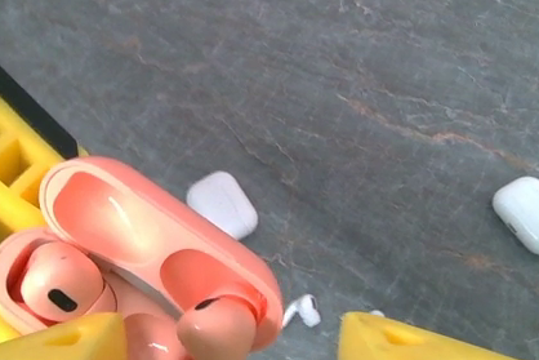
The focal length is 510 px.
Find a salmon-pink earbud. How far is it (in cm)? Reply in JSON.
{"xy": [61, 281], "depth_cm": 10.3}
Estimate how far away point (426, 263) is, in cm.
38.5
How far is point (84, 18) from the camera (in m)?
0.56
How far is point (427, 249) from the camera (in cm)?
39.0
